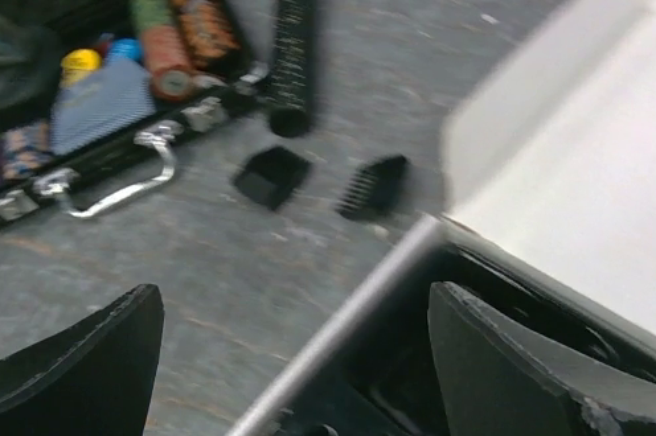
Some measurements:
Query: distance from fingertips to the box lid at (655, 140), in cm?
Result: The gap is 26.3 centimeters.
